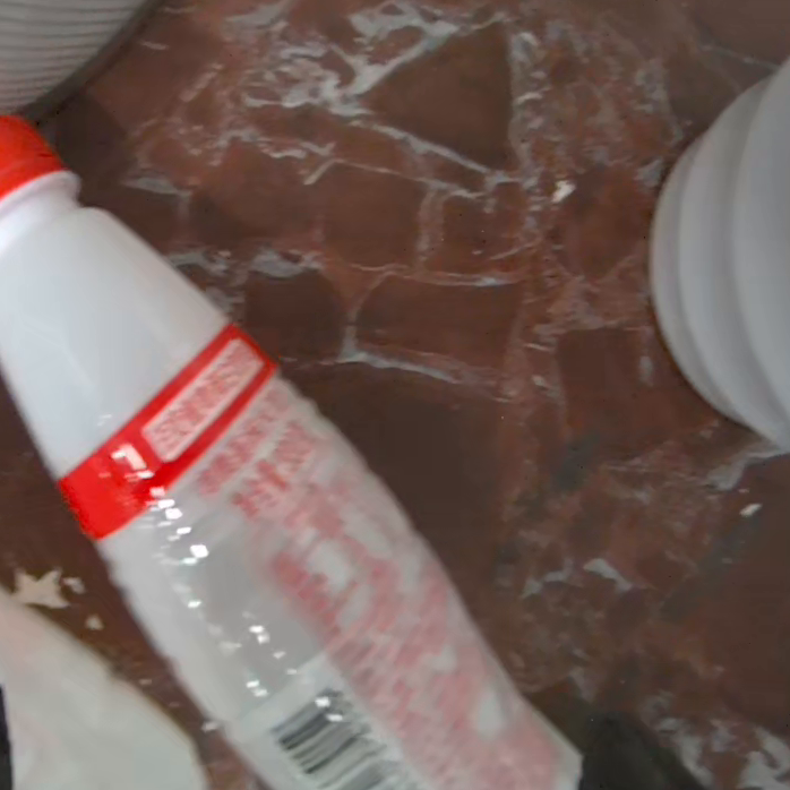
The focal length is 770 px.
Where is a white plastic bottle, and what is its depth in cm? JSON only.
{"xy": [281, 578], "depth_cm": 13.9}
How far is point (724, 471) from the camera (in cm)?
21.9
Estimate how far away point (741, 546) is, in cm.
21.9
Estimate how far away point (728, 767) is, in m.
0.21
